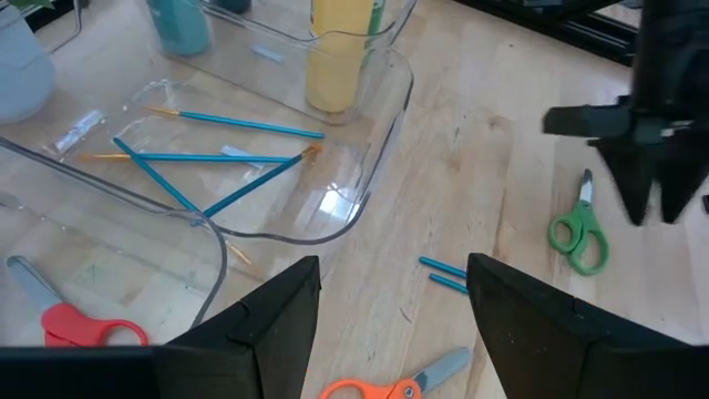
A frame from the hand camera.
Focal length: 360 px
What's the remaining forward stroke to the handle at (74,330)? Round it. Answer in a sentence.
The axial distance from the jaws to the handle at (74,330) is 8cm.
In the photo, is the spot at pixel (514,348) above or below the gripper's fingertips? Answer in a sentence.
The spot at pixel (514,348) appears below the gripper's fingertips in the photo.
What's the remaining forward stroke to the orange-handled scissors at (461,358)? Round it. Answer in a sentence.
The axial distance from the jaws to the orange-handled scissors at (461,358) is 11cm.
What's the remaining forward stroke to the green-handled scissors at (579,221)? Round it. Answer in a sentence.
The axial distance from the jaws to the green-handled scissors at (579,221) is 21cm.
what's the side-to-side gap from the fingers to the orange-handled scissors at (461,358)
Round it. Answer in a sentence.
Seen from the wrist camera, the orange-handled scissors at (461,358) is offset from the fingertips by 6cm to the right.
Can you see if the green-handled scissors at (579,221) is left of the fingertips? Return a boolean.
False
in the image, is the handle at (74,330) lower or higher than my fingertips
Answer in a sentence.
The handle at (74,330) is lower in the image.
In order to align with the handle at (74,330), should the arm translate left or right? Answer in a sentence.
Horizontally, the handle at (74,330) is offset from the gripper to the left.
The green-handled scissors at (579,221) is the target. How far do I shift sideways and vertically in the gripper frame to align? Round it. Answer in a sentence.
Aligning the claw with the green-handled scissors at (579,221) in the gripper's own frame takes 20cm to the right and 8cm down.
